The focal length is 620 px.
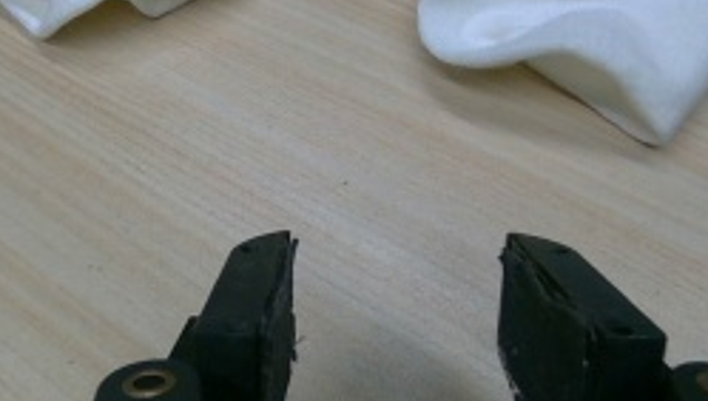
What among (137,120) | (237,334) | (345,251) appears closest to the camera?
(237,334)

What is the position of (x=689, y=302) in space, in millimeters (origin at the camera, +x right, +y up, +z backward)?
(71, -22, -130)

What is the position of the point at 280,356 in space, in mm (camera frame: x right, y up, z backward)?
(-10, -21, -80)

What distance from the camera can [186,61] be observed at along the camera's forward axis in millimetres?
170

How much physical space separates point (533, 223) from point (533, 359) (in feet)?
0.20

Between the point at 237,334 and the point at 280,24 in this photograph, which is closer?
the point at 237,334

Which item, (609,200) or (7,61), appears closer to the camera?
(609,200)

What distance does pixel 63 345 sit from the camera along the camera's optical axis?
12.6 centimetres

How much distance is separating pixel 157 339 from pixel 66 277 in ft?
0.09

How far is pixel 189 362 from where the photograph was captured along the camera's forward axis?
0.07 meters

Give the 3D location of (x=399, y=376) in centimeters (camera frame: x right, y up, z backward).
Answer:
(0.9, -3.6, -12.2)

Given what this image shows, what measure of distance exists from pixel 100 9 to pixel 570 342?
0.16 m

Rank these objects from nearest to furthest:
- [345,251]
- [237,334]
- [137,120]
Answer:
[237,334] → [345,251] → [137,120]

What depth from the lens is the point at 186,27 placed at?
177mm

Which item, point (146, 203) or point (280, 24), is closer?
point (146, 203)

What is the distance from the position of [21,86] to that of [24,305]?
0.07m

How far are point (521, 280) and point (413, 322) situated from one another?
43mm

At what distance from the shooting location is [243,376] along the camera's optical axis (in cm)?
7.0

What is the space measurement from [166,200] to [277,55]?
0.05m

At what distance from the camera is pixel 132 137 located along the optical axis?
0.16m

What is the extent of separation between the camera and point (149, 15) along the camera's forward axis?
0.18 metres

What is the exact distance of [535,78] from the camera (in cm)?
16.5

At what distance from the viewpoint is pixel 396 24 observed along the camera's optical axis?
6.95 inches
